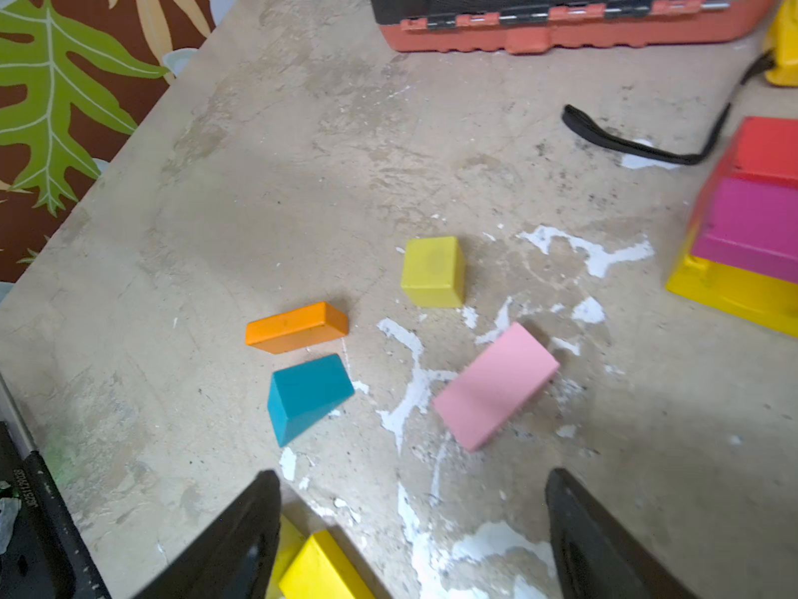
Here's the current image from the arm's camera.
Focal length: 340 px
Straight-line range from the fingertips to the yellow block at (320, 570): 10.9 centimeters.
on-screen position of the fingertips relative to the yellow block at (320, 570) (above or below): Above.
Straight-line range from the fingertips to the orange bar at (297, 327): 13.1 centimeters.
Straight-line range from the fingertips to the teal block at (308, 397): 11.5 centimeters.
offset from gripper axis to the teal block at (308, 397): Left by 5.7 centimeters and down by 4.8 centimeters.
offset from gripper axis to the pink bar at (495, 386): Right by 4.4 centimeters and down by 2.5 centimeters.
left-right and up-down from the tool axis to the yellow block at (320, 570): Left by 4.2 centimeters and down by 9.7 centimeters.
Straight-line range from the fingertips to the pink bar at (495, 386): 8.5 centimeters.
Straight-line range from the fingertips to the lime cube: 11.1 centimeters.
